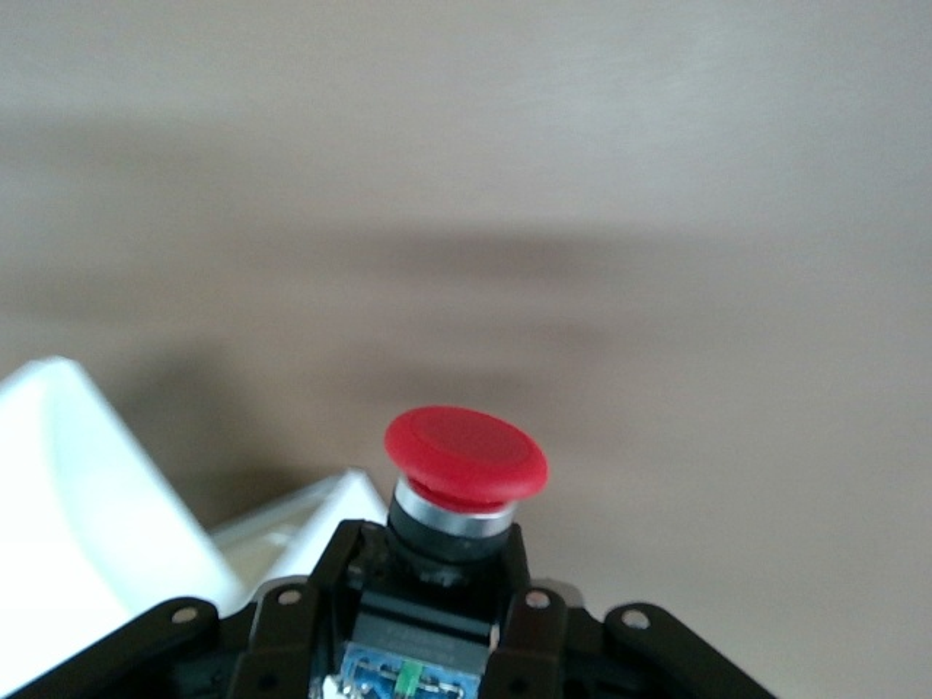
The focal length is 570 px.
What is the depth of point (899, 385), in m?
0.356
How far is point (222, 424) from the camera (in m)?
0.458
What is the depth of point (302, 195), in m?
0.388
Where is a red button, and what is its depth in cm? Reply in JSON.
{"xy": [463, 459], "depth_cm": 12.1}
